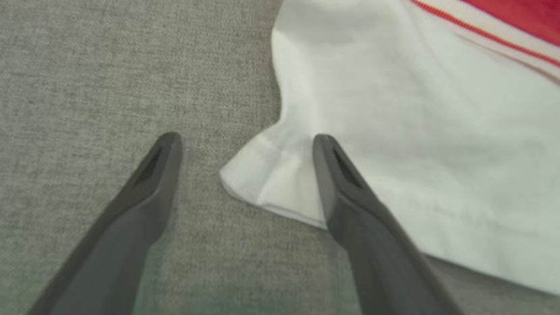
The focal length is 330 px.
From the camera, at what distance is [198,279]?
0.090 metres

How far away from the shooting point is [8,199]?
0.276ft

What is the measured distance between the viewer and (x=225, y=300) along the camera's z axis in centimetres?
9.0

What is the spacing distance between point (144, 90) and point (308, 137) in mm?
55

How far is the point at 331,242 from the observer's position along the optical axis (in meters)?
0.100

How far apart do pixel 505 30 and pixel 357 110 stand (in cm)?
6.8

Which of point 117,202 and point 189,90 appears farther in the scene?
point 189,90

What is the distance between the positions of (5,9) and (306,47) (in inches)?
4.23

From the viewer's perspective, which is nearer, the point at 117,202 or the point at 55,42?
the point at 117,202

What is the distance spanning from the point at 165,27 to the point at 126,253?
7.9 centimetres

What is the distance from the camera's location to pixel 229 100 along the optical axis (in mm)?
106

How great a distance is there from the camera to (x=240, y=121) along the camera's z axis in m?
0.105

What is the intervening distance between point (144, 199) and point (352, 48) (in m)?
0.076

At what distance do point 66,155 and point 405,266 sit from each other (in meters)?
0.092

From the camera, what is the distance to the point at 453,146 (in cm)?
10.3

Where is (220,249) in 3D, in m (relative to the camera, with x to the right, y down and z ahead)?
(-0.017, 0.026, 0.093)

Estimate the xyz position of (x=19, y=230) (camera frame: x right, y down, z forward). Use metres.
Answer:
(-0.071, 0.021, 0.083)

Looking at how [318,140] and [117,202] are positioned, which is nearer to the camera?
[117,202]

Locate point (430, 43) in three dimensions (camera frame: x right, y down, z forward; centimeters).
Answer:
(4.9, -3.8, 11.2)

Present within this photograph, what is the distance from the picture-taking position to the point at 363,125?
0.104 meters

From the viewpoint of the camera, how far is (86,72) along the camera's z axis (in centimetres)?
9.9
